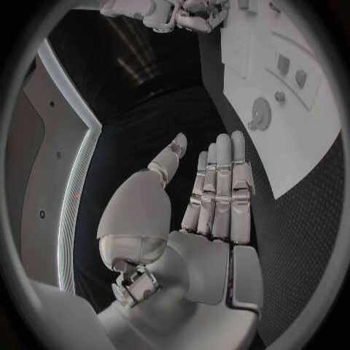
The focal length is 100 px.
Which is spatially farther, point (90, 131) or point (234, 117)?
point (90, 131)

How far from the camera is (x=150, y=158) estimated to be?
0.688 m

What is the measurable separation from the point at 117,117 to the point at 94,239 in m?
1.177

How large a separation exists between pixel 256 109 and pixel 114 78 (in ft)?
3.728

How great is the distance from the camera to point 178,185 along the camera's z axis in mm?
582

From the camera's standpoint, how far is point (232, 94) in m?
0.226

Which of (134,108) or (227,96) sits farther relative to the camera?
(134,108)

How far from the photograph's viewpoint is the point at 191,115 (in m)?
0.667

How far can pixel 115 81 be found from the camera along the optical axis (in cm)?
69.8

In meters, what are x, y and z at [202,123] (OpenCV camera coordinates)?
(0.170, -0.278, 0.618)

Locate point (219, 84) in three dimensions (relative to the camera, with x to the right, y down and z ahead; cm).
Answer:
(15.2, -25.6, 27.8)

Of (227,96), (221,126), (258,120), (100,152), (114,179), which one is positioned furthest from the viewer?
(100,152)

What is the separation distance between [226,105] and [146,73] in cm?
78.4

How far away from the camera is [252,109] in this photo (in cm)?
15.3

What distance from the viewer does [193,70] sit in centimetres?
64.4

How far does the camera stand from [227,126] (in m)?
0.315

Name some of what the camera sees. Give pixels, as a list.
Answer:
- bright light strip [81, 152]

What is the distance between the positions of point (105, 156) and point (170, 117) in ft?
2.575
